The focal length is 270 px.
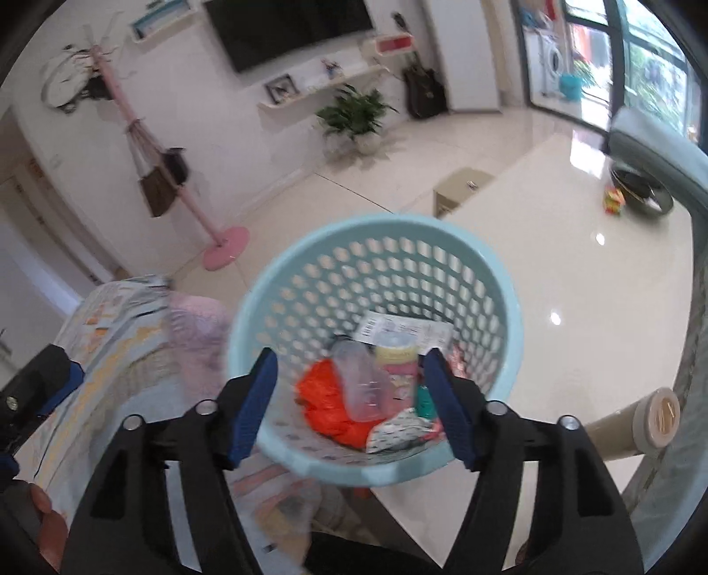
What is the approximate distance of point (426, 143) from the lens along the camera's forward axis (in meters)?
1.667

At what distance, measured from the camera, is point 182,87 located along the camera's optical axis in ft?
3.326

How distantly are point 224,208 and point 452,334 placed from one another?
1741 mm

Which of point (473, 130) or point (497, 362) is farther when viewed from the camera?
point (473, 130)

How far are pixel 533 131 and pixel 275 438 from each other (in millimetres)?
2373

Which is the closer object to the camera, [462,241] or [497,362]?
[497,362]

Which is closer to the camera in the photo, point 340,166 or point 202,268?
point 202,268

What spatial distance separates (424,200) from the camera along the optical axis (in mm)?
1314

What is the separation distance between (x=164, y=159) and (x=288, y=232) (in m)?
0.835

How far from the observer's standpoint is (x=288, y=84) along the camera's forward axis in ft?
4.442

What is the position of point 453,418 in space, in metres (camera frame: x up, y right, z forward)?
(-0.043, 0.033, 0.078)

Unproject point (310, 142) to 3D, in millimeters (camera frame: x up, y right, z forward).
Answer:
(1016, -297, 1702)

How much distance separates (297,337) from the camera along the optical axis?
33.6 cm

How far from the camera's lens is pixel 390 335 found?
0.351m

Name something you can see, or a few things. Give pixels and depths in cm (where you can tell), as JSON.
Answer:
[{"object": "orange bag", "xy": [327, 408], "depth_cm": 27.8}, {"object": "spotted white wrapper", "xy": [398, 431]}, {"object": "beige stool", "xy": [463, 186], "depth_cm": 89.3}, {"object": "pale blue perforated basket", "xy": [500, 283], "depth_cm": 20.0}, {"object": "dark bowl", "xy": [639, 188]}, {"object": "small toy", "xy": [615, 204]}]

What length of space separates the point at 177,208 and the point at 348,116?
4.060ft

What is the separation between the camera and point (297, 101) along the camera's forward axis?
4.799 ft

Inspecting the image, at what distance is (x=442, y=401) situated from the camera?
0.087 m
